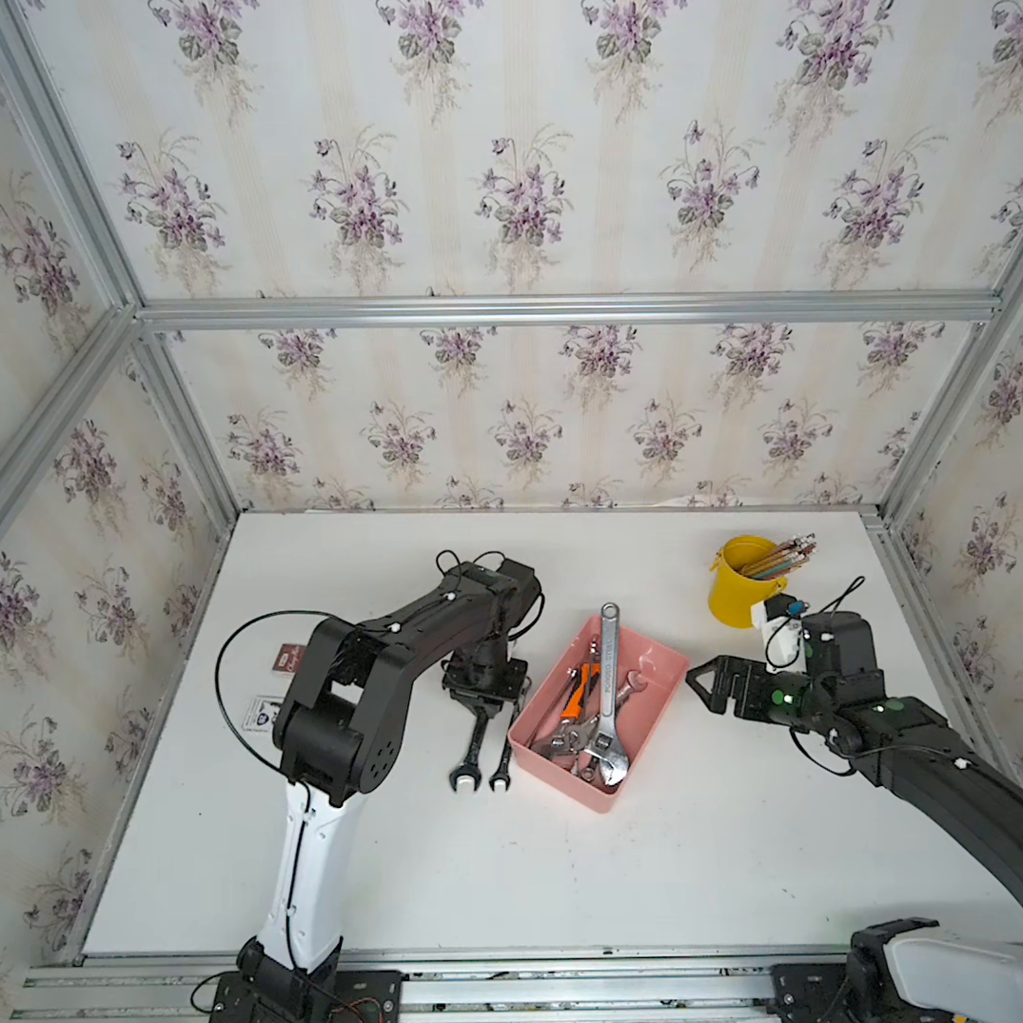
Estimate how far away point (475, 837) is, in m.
0.902
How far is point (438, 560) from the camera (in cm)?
78.8
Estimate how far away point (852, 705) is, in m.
0.673
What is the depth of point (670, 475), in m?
1.229
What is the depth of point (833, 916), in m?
0.814
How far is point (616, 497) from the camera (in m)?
1.258
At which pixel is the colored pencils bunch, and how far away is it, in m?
(785, 558), 0.963 m
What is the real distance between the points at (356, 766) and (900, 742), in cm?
45.4
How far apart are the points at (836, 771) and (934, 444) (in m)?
0.697
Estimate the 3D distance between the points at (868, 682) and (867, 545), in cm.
59.5
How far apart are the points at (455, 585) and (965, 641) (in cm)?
84.6
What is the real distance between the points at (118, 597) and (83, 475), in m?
0.173
